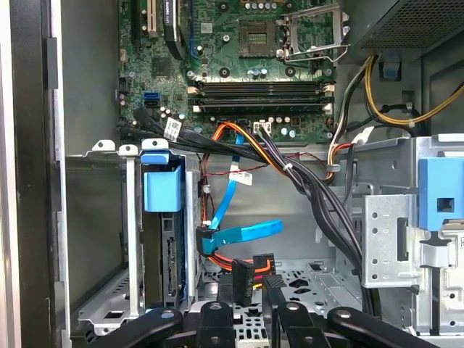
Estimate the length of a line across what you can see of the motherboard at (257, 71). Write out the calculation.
Physical size: about 24.4 cm
Opposite edges: (119, 71), (334, 71)
Size in pixels = 334 - 119 = 215 px
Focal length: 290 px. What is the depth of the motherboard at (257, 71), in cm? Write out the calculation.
Depth = focal length * physical size / size in pixels = 290 * 24.4 / 215 = 32.9 cm
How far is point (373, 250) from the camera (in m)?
0.185
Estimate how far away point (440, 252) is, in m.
0.180
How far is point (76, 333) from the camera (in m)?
0.179
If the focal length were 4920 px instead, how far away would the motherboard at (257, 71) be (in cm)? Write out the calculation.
Depth = focal length * physical size / size in pixels = 4920 * 24.4 / 215 = 558.4 cm
